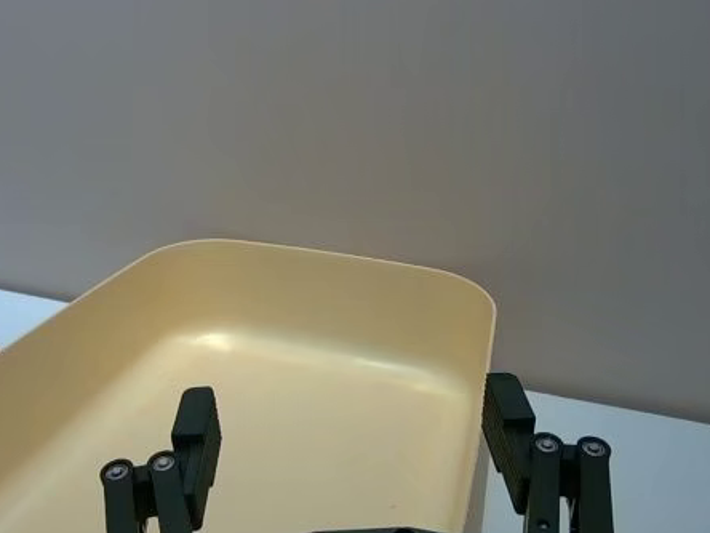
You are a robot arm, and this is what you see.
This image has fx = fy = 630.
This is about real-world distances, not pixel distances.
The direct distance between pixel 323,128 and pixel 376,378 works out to 175 millimetres.
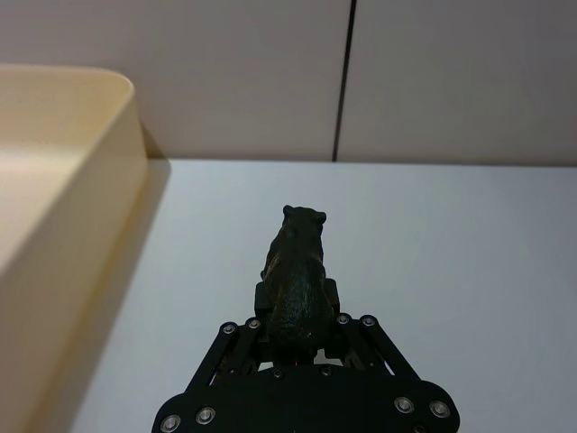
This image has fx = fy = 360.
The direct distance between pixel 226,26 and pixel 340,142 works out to 141 millimetres.
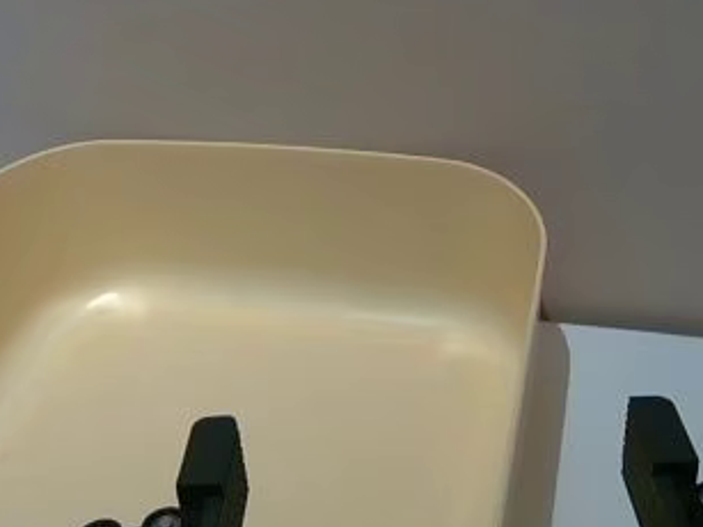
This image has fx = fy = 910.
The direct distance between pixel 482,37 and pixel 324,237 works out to 113 millimetres.
